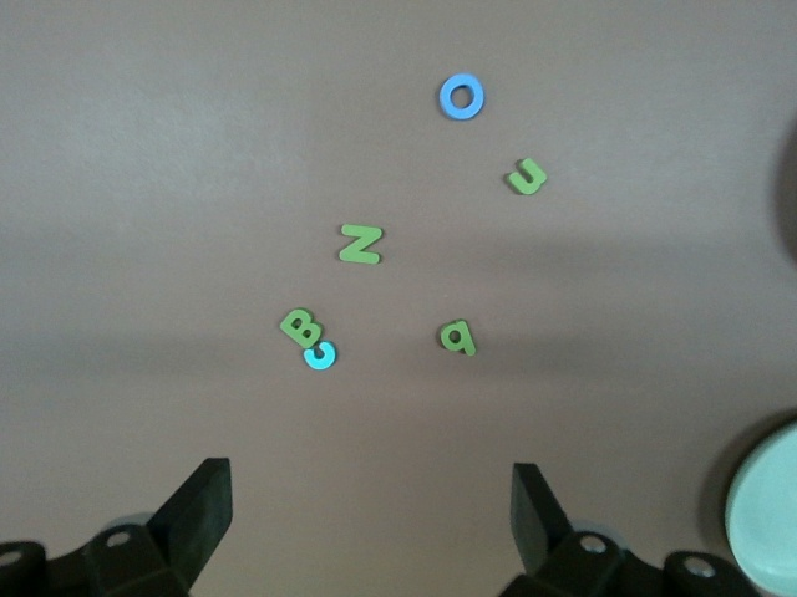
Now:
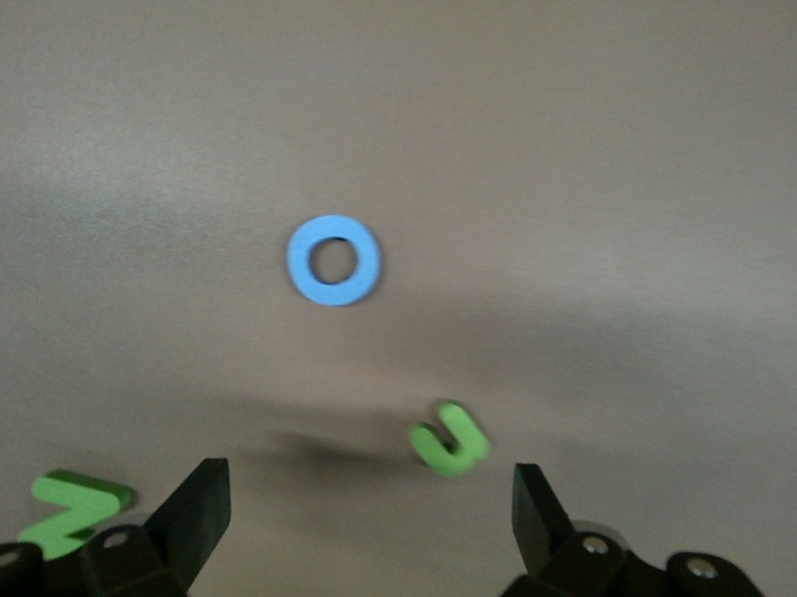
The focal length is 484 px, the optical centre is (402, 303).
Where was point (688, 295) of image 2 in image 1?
[634, 90]
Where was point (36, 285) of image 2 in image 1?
[323, 129]
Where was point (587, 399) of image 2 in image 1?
[589, 151]
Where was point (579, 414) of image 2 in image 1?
[586, 159]
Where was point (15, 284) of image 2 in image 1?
[313, 130]
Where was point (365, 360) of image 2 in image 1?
[481, 145]
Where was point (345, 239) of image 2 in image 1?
[467, 85]
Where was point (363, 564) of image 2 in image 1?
[490, 247]
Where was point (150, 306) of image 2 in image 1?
[377, 132]
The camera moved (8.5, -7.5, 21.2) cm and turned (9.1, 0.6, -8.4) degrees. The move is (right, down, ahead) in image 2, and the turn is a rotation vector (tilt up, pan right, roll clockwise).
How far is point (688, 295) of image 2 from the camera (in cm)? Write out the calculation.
Same point in image 1: (634, 90)
Lens distortion: small
Corrected for the turn = (634, 90) rotated by (-9.1, -0.6, 8.4) degrees = (638, 210)
Disparity in y = 210 - 295 = -85 px
Pixels from centre = 210 - 303 = -93 px
Depth = (focal length · move down - pixels from centre · move ahead) / disparity = (484 · (-7.5) - (-93) · 21.2) / (-85) = (-3630 - (-1971.6)) / (-85) = -1658.4 / (-85) = 19.5 cm
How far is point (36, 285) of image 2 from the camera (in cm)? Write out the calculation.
Same point in image 1: (323, 129)
Lens distortion: small
Corrected for the turn = (323, 129) rotated by (-9.1, -0.6, 8.4) degrees = (341, 202)
Disparity in x = 341 - 36 = 305 px
Pixels from centre = 341 - 402 = -61 px
Depth = (focal length · move right - pixels from centre · move ahead) / disparity = (484 · 8.5 - (-61) · 21.2) / 305 = (4114 - (-1293.2)) / 305 = 5407.2 / 305 = 17.7 cm
